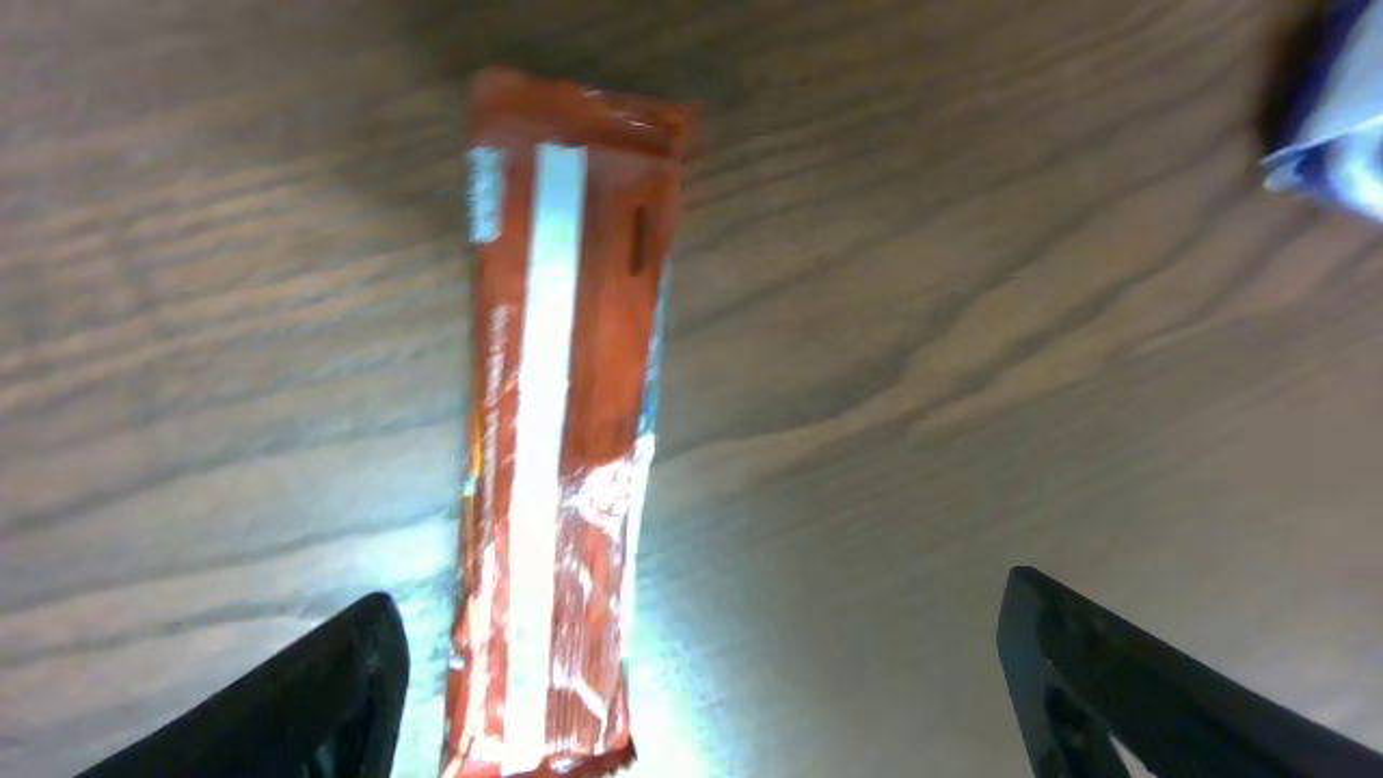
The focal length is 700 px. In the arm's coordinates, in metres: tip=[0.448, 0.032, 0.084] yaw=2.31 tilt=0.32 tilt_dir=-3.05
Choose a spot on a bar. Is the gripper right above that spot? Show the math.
Bar: at (554, 433)
Where the gripper would land: (630, 491)
Error right in the image ≈ -0.016 m
Error up in the image ≈ 0.015 m
Image right, in the arm's axes = (cos(yaw), sin(yaw)) = (cos(2.31), sin(2.31)) = (-0.674, 0.739)
Image up, in the arm's axes = (-sin(yaw), cos(yaw)) = (-0.739, -0.674)
Move = error right × image right + error up × image up = -0.016 × (-0.674, 0.739) + 0.015 × (-0.739, -0.674) = (0.000, -0.022) m
Target = tip + move = (0.448, 0.032) + (0.000, -0.022) = (0.448, 0.010) m
Distance to move = √(0.000² + (-0.022)²) = 0.022 m
Lined up (within 0.02 m)? 0.022 ≥ 0.02, so no
